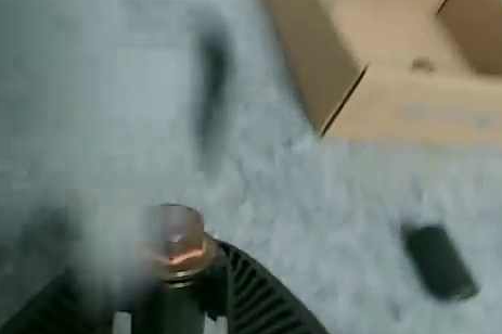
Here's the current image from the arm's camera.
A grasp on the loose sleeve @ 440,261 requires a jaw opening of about 2.0 centimetres.
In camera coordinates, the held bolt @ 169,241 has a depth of 10.9 centimetres.
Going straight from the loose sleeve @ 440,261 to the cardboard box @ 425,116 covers 8.8 centimetres.
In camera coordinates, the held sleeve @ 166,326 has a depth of 11.1 centimetres.
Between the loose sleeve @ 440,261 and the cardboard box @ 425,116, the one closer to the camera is the loose sleeve.
